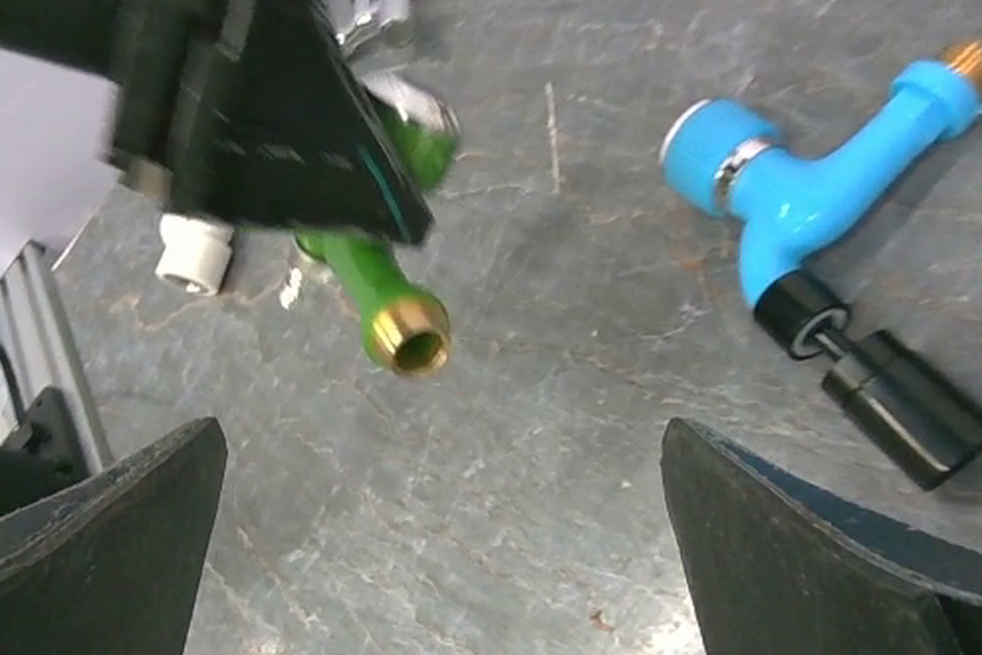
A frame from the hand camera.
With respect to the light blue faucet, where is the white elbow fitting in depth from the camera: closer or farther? farther
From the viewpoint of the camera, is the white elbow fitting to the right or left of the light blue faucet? left
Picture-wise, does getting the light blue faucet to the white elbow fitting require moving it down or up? down
